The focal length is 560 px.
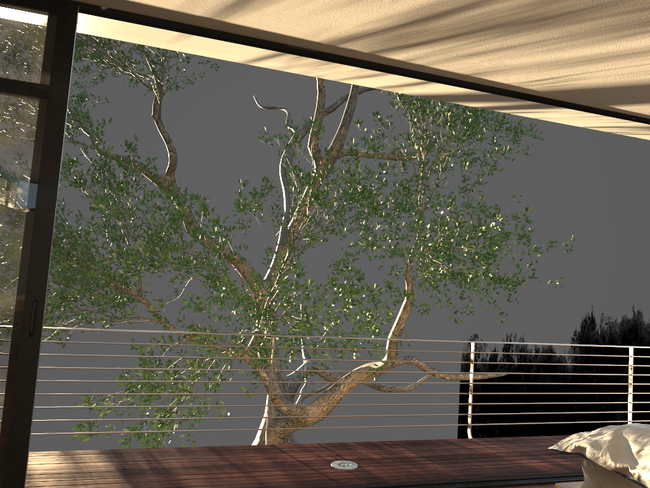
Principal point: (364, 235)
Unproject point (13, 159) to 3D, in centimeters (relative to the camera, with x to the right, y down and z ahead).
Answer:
(-168, -37, 269)

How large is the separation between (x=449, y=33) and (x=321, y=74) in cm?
146

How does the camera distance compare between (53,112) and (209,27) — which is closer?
(53,112)

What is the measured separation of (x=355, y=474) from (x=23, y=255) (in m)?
2.23

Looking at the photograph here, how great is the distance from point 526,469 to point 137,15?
144 inches

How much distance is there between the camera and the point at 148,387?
7027 mm

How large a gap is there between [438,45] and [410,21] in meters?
0.35

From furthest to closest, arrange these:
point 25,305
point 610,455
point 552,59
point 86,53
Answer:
point 86,53 > point 552,59 > point 25,305 > point 610,455

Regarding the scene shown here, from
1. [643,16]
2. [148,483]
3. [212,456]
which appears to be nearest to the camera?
[643,16]

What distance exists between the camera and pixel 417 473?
3559 millimetres

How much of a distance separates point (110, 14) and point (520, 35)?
208cm

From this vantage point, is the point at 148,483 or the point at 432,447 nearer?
the point at 148,483

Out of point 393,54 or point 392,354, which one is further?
point 392,354

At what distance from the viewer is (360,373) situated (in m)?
10.9

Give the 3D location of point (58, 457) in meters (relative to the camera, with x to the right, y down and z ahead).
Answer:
(-1.87, 1.35, 3.43)

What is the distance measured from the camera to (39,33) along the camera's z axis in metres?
2.76

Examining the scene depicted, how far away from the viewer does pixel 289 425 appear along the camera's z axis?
1127 cm

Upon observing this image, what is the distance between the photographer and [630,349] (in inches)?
203

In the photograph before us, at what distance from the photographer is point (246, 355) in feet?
32.2

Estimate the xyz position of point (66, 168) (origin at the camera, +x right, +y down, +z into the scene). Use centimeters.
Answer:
(-440, -100, 830)

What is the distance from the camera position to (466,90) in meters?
3.82

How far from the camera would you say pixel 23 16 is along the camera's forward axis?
2.74 meters

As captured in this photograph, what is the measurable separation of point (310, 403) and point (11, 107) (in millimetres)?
9219
